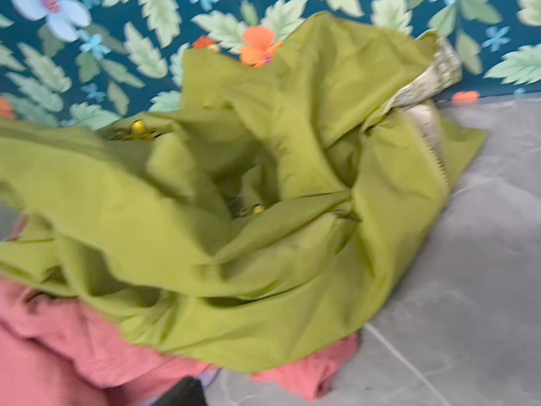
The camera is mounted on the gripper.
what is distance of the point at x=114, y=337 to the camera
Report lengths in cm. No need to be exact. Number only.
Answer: 29
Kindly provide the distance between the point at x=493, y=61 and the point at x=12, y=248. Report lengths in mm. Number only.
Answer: 463
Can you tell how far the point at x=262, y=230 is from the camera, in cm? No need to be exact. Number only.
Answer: 26
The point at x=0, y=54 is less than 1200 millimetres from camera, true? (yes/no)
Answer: Yes.
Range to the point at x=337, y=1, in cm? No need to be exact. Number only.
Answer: 37
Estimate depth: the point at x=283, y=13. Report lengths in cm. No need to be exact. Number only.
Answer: 41
